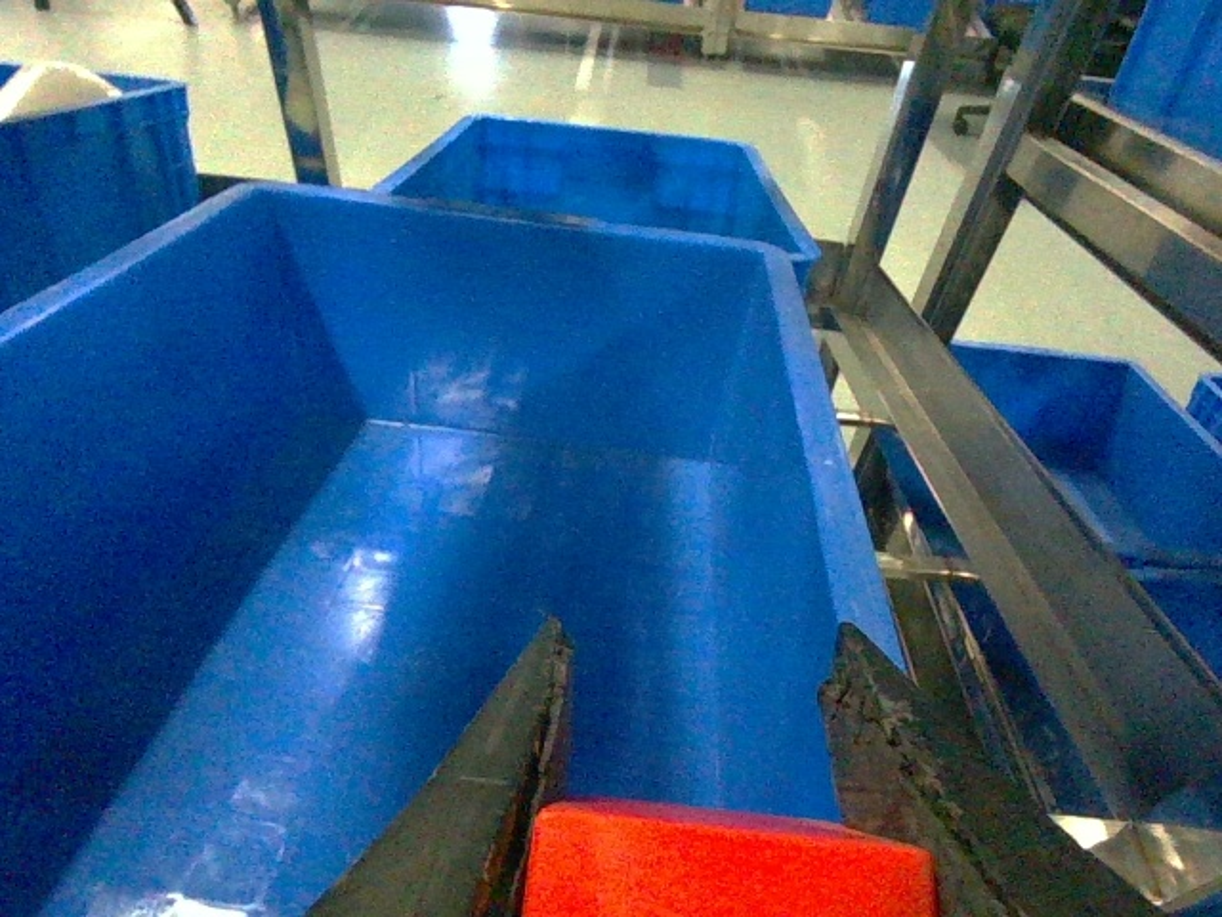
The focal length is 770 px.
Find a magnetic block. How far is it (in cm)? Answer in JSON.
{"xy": [726, 866], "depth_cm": 6.2}
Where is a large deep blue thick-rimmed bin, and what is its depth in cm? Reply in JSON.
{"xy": [480, 518], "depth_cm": 50.8}
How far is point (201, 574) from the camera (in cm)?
43.9
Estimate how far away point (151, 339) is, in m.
0.393
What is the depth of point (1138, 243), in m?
0.580
